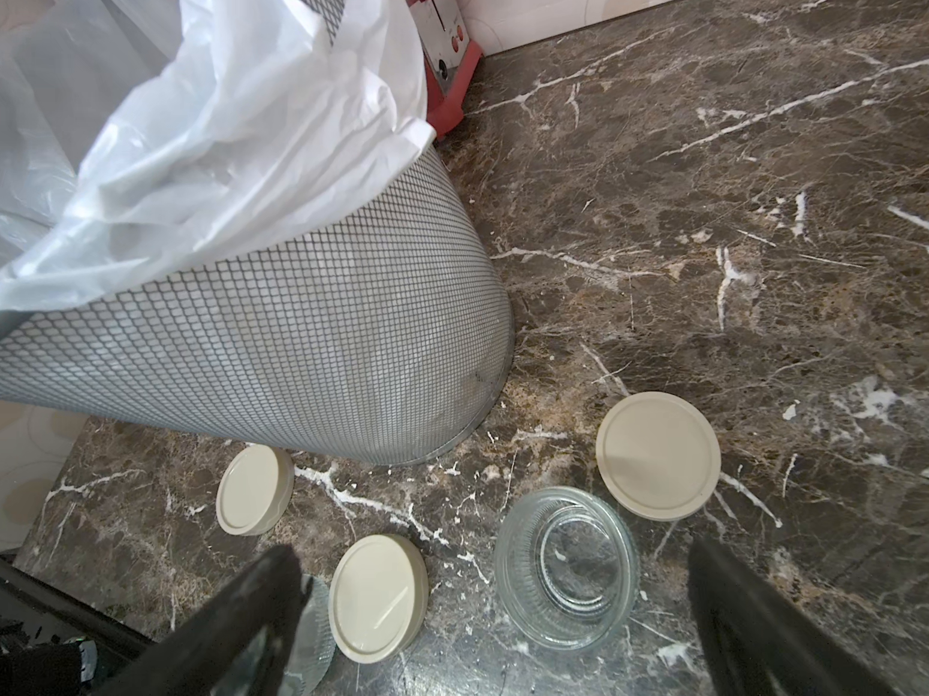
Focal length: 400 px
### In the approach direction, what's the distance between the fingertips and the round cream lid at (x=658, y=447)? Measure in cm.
Roughly 15.2 cm.

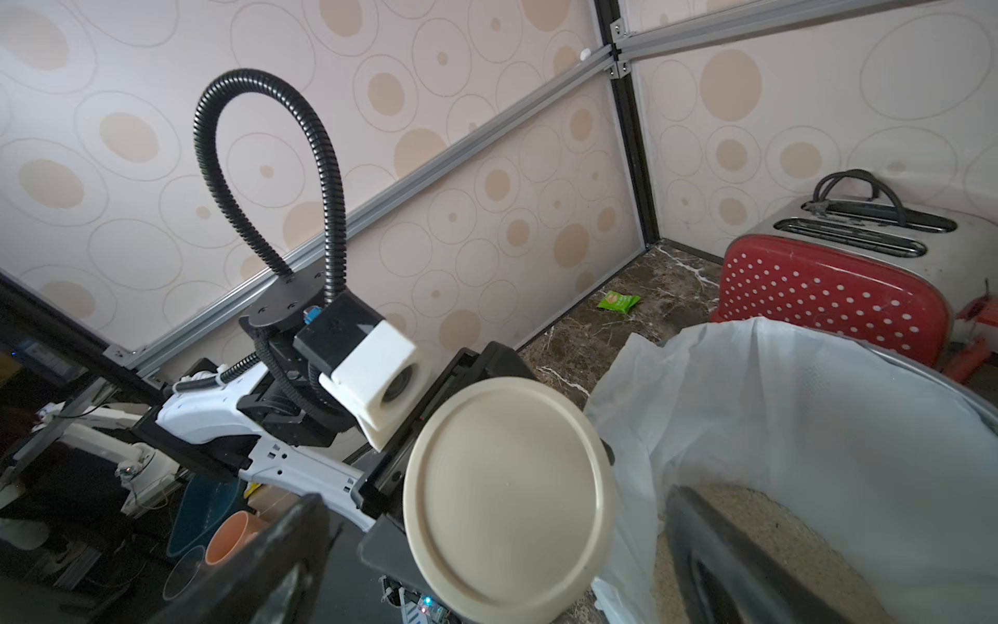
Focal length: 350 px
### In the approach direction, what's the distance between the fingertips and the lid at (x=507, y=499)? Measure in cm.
Roughly 2.5 cm.

